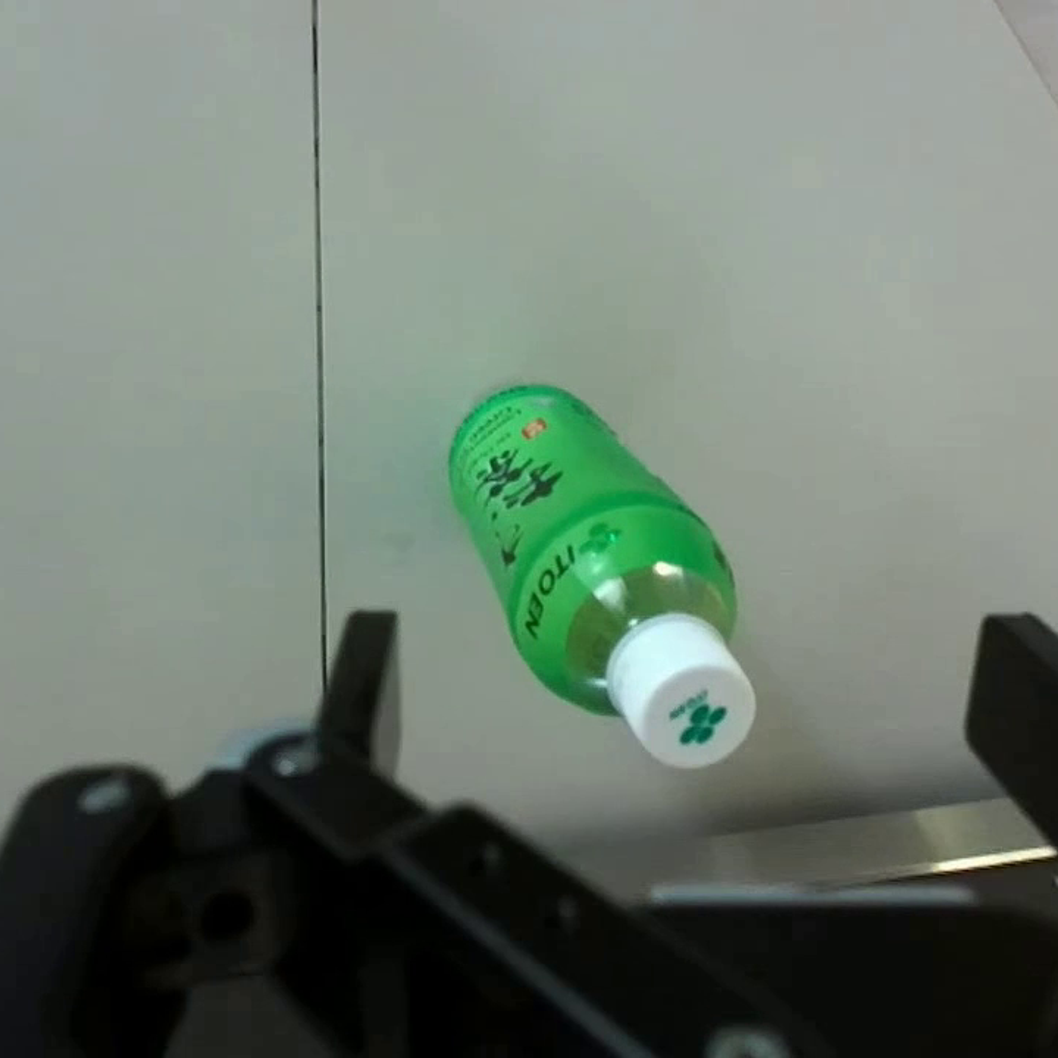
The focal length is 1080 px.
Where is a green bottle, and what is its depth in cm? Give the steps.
Position in the image: (600, 553)
Edges: (524, 659), (680, 502)
Apparent span = √((680 − 524)² + (659 − 502)²) = 221 px
Physical span ≈ 6.4 cm
Distance from the camera = focal length × physical span ÷ apparent span = 1080 × 6.4 ÷ 221 = 31.3 cm
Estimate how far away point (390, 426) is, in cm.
44.0
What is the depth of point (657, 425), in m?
0.459
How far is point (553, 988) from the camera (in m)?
0.076
